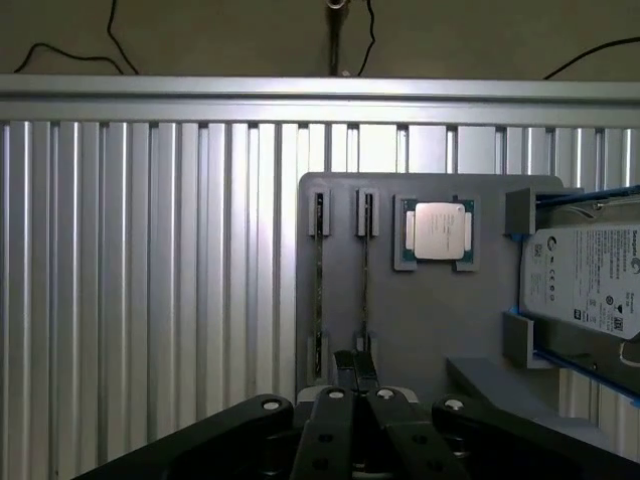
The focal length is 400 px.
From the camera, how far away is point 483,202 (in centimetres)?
30.8

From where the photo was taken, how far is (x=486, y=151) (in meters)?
0.316

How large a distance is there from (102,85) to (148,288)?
0.167 meters

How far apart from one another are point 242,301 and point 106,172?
0.498ft

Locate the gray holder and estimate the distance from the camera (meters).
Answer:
(432, 332), 0.308 meters

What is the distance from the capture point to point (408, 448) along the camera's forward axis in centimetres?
7.8

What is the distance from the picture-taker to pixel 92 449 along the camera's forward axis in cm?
31.5

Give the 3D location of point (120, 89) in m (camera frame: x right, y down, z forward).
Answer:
(-0.160, -0.121, 0.316)

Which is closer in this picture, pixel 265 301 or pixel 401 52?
pixel 265 301

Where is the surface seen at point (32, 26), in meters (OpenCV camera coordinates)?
(-0.849, -0.630, 1.165)

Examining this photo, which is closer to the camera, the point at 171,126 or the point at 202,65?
the point at 171,126

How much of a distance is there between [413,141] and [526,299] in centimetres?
14.8

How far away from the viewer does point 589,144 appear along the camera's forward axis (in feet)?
1.041

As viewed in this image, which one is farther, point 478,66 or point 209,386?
point 478,66

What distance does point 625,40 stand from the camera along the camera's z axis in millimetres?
1140

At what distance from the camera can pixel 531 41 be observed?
3.736 feet

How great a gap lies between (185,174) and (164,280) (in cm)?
8.7

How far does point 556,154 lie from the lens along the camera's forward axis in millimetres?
317

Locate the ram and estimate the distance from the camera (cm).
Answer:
(364, 286), 30.7 cm
